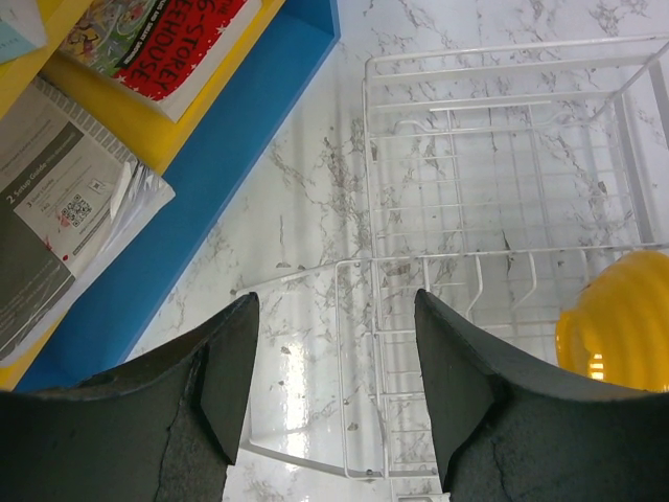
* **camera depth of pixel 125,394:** 6 cm
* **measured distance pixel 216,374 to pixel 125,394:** 4 cm
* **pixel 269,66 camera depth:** 49 cm
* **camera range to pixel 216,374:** 10 cm
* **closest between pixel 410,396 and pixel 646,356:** pixel 646,356
